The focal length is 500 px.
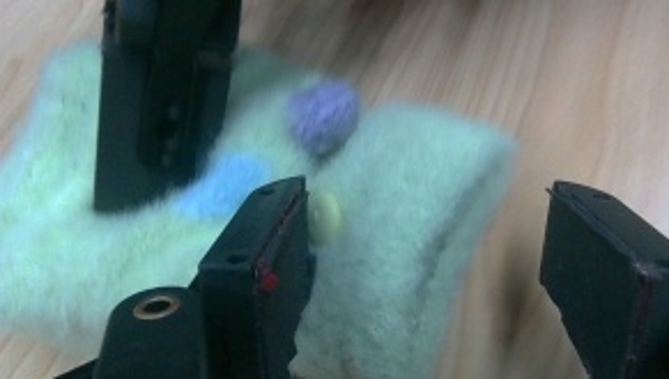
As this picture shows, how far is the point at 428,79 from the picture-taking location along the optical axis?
0.154 metres

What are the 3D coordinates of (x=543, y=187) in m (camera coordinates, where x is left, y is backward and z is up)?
(-0.053, -0.122, 0.001)

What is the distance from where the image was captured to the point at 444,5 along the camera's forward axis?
17.1 centimetres

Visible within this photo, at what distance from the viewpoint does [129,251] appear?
99 millimetres

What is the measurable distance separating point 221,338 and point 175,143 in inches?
1.79

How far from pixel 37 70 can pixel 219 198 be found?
161mm

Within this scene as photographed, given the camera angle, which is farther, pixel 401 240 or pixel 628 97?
pixel 628 97

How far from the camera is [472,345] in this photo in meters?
0.107

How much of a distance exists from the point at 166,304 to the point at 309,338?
33 millimetres

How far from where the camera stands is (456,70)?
15.3cm

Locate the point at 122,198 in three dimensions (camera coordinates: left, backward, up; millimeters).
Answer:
(42, -103, -2)

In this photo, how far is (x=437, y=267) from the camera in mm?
93

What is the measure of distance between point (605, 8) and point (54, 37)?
0.224 meters

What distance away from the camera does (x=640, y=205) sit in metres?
0.112

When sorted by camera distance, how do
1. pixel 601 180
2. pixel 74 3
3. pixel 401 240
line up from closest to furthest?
pixel 401 240 → pixel 601 180 → pixel 74 3

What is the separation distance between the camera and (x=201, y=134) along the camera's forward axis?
0.323 ft

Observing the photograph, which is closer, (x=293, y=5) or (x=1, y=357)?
(x=1, y=357)

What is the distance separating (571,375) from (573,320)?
0.081 feet

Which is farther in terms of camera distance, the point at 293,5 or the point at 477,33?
the point at 293,5

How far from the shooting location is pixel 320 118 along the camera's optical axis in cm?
10.7

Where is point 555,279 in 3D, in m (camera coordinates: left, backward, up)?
(-0.040, -0.087, -0.016)

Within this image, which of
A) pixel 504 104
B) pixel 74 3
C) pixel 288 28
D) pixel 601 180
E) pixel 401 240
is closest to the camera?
pixel 401 240

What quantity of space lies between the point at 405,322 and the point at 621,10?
0.411ft
